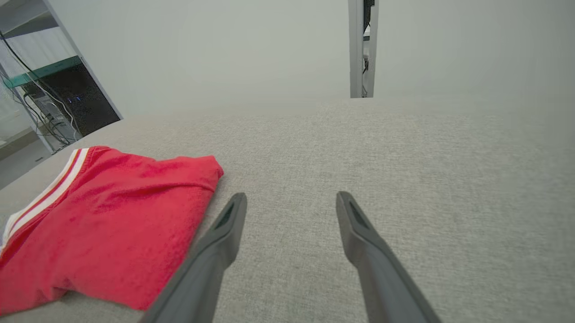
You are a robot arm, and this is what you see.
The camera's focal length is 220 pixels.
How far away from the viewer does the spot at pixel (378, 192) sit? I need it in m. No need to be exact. 0.19 metres
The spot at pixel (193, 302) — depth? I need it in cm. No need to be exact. 6 centimetres
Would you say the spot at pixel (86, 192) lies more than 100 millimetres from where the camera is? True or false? True
